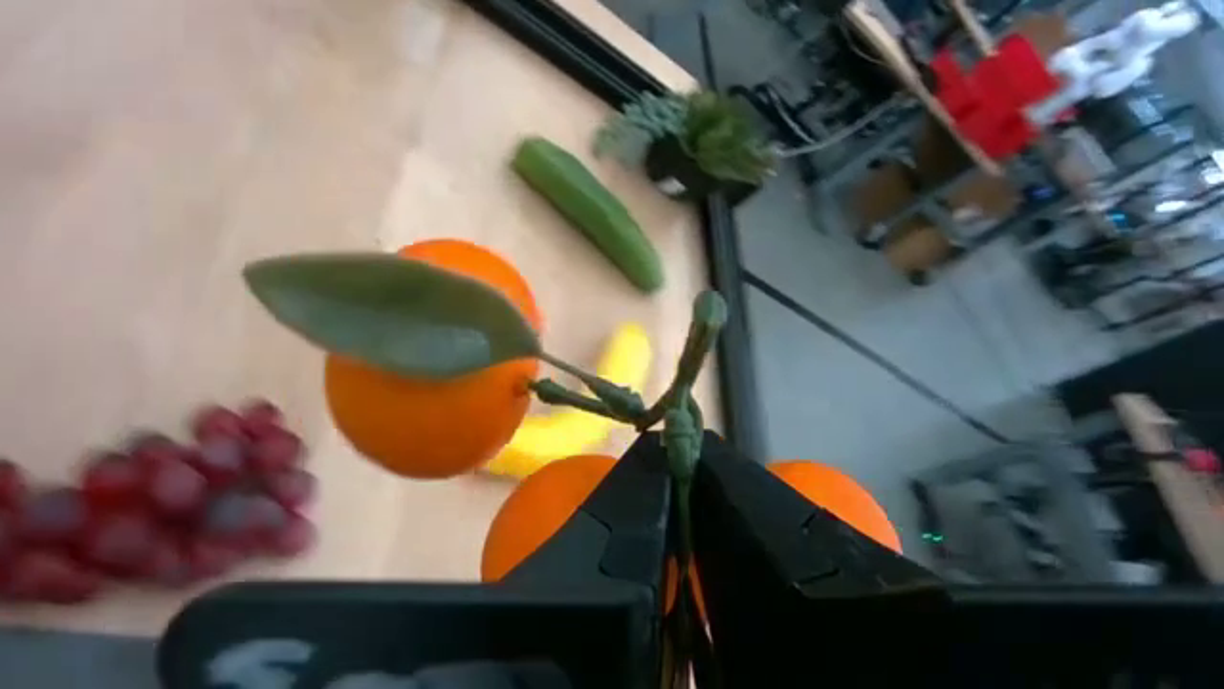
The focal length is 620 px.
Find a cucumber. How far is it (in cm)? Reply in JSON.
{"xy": [586, 211], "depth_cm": 49.2}
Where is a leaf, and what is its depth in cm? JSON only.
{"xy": [393, 312], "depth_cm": 9.9}
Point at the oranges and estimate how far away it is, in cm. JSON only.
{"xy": [433, 374], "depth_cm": 10.2}
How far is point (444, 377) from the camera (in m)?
0.10
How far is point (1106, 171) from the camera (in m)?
3.06
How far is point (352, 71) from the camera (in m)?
0.43
